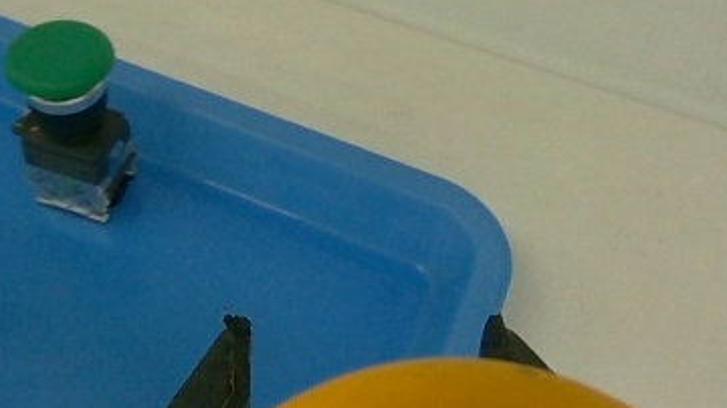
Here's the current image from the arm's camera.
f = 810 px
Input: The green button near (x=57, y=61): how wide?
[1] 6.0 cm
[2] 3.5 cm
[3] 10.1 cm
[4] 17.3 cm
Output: [2]
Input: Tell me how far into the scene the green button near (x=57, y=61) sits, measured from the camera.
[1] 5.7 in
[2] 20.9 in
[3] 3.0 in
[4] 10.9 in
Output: [4]
